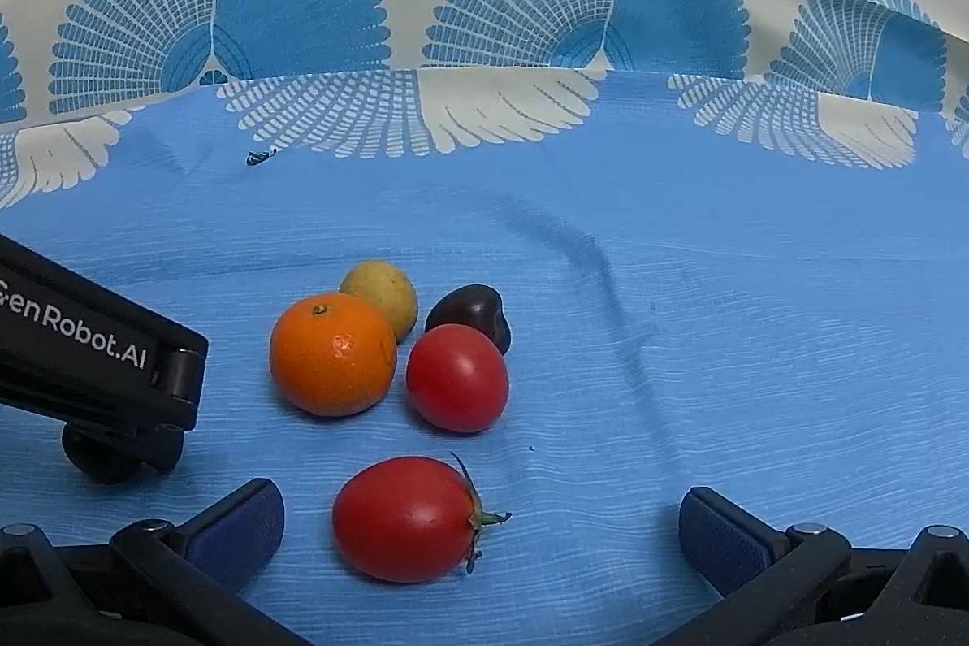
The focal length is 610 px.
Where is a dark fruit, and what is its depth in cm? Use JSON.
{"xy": [473, 305], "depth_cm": 19.1}
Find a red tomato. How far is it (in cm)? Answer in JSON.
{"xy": [455, 363], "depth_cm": 16.6}
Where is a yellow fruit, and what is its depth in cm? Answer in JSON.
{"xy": [378, 283], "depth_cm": 19.8}
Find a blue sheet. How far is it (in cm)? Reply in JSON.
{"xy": [879, 356], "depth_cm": 20.2}
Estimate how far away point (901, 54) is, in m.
0.459
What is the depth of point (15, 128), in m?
0.363
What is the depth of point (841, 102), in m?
0.397
